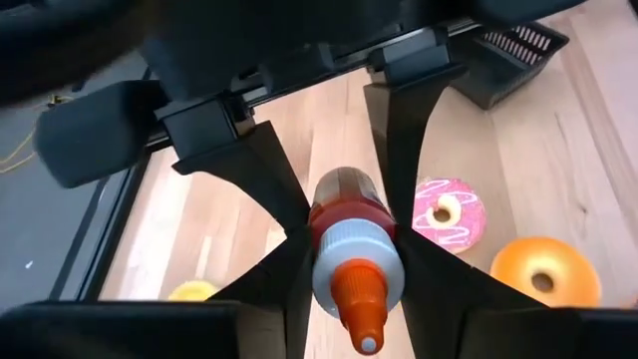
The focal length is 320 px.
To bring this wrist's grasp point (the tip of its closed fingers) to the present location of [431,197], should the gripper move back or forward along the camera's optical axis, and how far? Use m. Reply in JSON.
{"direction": "forward", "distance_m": 0.237}

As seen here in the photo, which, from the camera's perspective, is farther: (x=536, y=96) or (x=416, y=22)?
(x=536, y=96)

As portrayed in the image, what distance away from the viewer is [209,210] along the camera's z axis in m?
0.458

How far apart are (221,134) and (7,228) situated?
262.1 cm

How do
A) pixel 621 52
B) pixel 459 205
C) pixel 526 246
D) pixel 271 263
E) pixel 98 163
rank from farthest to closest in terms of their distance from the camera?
pixel 621 52, pixel 459 205, pixel 526 246, pixel 98 163, pixel 271 263

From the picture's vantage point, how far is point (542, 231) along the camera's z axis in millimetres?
326

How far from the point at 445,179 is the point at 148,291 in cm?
40.1

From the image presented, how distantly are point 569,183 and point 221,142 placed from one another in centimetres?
37.5

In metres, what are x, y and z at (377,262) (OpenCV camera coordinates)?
(0.016, 0.023, 0.092)

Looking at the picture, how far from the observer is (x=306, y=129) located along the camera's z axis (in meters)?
0.481

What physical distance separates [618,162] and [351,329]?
40.6 cm

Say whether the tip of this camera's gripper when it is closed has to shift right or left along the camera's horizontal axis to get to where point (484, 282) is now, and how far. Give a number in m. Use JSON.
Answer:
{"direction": "right", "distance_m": 0.024}

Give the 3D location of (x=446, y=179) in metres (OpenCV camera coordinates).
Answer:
(0.137, -0.003, 0.355)

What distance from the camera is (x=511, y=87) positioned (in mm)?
382

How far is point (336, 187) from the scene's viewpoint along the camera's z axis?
0.433 feet

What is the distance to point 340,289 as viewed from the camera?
8.7 centimetres

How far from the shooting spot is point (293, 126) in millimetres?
490

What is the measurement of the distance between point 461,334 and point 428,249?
2.6cm

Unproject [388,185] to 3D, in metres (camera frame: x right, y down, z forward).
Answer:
(0.028, 0.001, 0.138)

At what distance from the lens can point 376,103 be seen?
0.135 metres

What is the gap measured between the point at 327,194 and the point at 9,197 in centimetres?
281.1

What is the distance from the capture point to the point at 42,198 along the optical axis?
197.8 cm

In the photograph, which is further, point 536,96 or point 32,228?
point 32,228

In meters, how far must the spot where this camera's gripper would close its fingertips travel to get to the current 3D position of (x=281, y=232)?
0.309

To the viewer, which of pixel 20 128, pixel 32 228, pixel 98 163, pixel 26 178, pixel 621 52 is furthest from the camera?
pixel 20 128

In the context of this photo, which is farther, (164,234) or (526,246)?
(164,234)

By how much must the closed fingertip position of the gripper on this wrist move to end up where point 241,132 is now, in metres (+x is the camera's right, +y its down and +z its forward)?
(-0.040, -0.038, 0.012)
